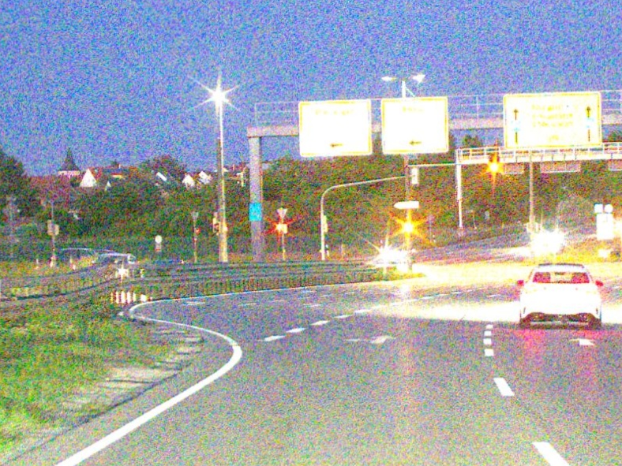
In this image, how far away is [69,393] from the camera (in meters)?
28.2

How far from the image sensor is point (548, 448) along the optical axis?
20.5 meters

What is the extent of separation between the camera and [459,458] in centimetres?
1965

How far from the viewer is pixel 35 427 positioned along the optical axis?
2312 cm

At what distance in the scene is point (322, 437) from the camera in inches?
871

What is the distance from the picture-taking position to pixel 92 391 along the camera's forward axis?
96.7 feet

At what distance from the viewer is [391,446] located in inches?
829

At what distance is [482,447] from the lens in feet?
68.6

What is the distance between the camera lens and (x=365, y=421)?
958 inches

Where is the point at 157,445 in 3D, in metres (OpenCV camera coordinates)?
(-1.21, 1.66, 21.29)
